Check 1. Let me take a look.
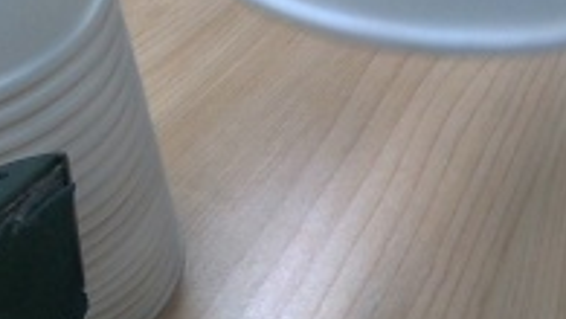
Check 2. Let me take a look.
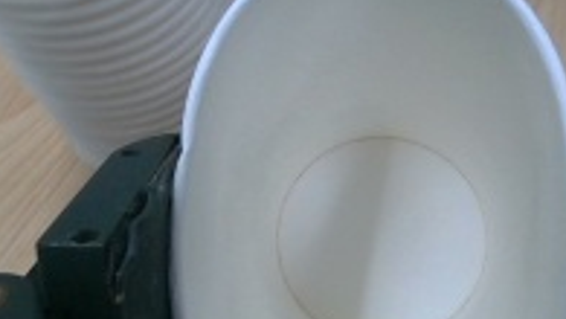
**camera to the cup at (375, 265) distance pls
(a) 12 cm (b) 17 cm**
a

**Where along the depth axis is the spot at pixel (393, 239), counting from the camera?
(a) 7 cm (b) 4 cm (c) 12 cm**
c

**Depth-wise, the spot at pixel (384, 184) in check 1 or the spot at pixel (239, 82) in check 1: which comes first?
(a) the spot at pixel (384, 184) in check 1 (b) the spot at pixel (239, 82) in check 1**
a

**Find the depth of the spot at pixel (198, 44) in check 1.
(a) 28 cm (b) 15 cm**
a

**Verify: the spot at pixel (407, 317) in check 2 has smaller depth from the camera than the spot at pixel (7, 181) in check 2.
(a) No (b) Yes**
b

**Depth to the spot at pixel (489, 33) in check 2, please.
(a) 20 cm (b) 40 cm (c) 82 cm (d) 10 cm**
d

